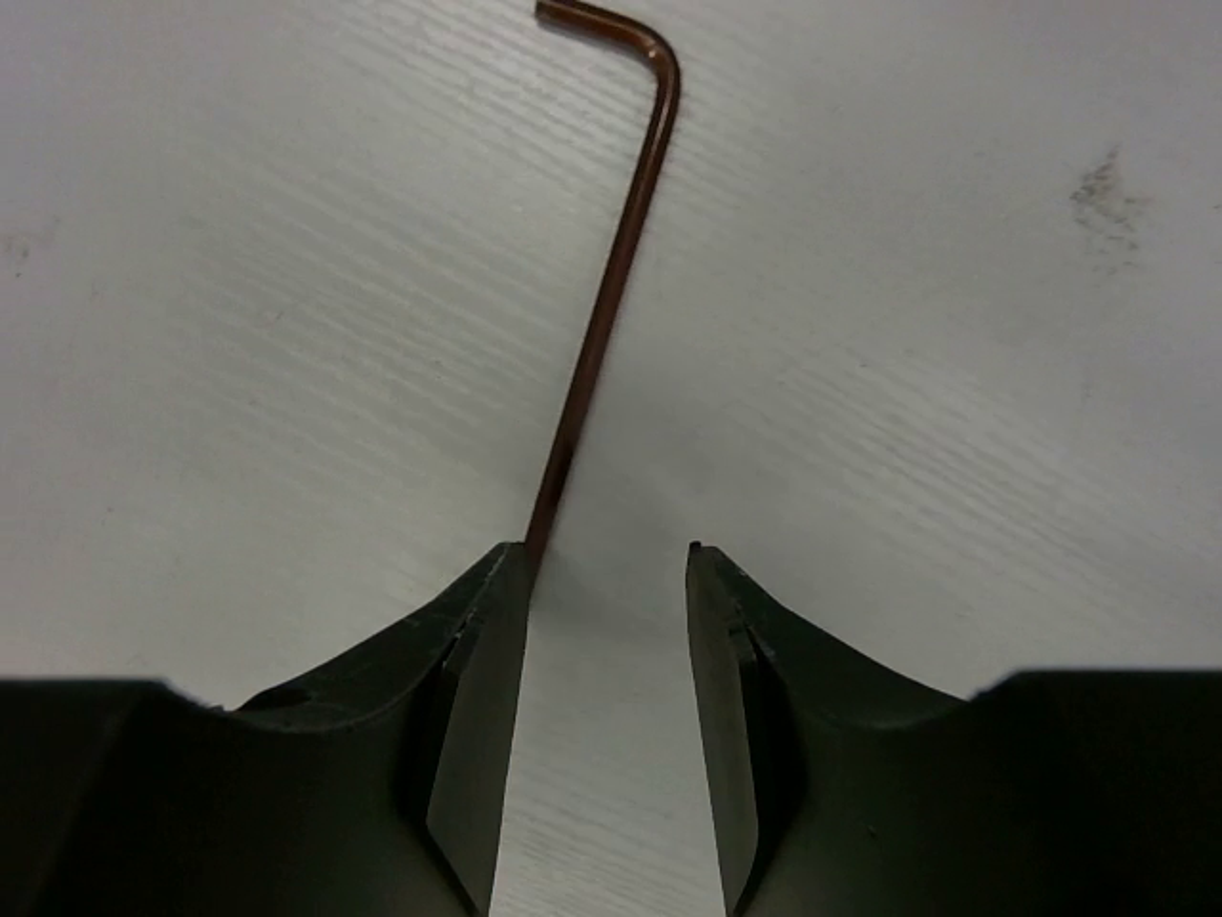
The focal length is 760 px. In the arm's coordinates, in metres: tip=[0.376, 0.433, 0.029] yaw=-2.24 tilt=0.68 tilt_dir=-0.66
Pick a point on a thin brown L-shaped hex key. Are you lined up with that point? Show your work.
Thin brown L-shaped hex key: pixel (617, 29)
Where the gripper would land if lowered straight down: (606, 537)
Error right in the image: about 0.004 m
Error up in the image: about 0.101 m
Image right, in the arm's axes = (cos(yaw), sin(yaw)) = (cos(-2.24), sin(-2.24)) = (-0.620, -0.784)
Image up, in the arm's axes = (-sin(yaw), cos(yaw)) = (0.784, -0.620)
Move = error right * image right + error up * image up = 0.004 * (-0.620, -0.784) + 0.101 * (0.784, -0.620) = (0.077, -0.066) m
Target = tip + move = (0.376, 0.433) + (0.077, -0.066) = (0.453, 0.367) m
Length of the move = sqrt(0.077^2 + (-0.066)^2) = 0.101 m
Lined up (within 0.02 m)? 0.101 >= 0.02, so no
